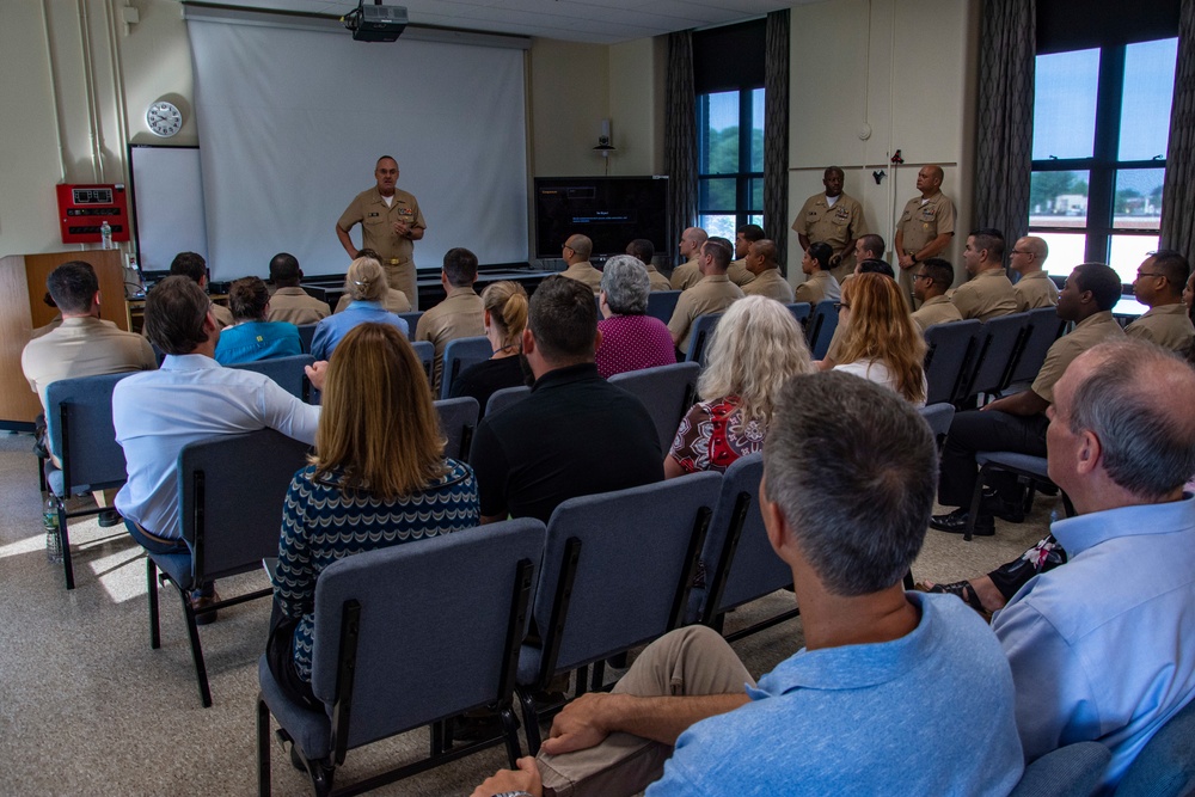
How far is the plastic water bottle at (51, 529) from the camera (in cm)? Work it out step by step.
Edge pixels: (48, 496), (55, 563)
True span ≈ 28.5 cm
Span in the image = √((55 - 48)² + (563 - 496)²) = 67 px
Focal length ≈ 950 px
Depth = focal length · true span / span in the image = 950 · 28.5 / 67 = 404.1 cm
